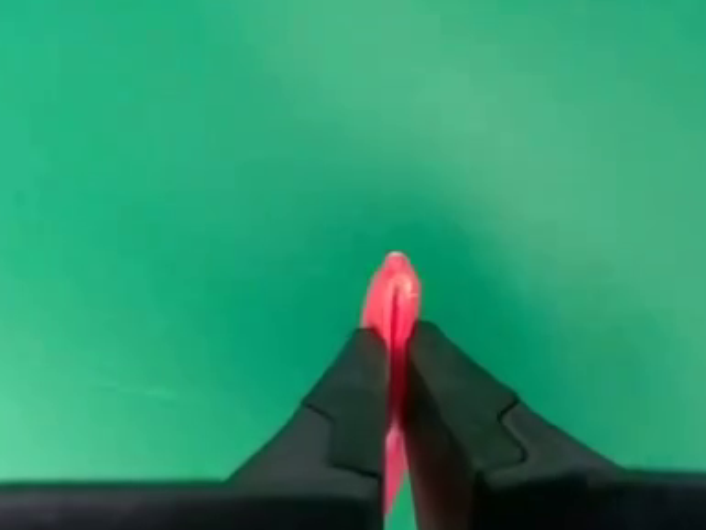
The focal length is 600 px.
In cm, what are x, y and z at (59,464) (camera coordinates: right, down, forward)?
(-8.2, 5.6, 16.3)

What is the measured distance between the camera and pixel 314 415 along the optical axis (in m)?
0.07

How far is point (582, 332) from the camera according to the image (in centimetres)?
14.7

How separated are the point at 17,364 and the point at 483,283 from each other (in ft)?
0.42

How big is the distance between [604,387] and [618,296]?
0.02 meters

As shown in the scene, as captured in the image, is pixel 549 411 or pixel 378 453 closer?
pixel 378 453

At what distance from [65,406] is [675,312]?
15.9 centimetres

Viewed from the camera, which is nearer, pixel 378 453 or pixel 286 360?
pixel 378 453

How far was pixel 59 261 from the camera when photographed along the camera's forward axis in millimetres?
159

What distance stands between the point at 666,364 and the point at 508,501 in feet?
0.35

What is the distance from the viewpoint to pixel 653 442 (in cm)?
14.7

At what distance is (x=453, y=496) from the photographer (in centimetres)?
7.1

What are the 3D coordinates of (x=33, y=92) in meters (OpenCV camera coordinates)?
(-0.087, -0.047, 0.157)

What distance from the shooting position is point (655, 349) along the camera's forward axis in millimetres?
145

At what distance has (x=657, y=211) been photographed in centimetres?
14.2

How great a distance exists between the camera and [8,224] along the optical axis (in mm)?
160

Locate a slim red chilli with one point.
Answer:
[389, 301]
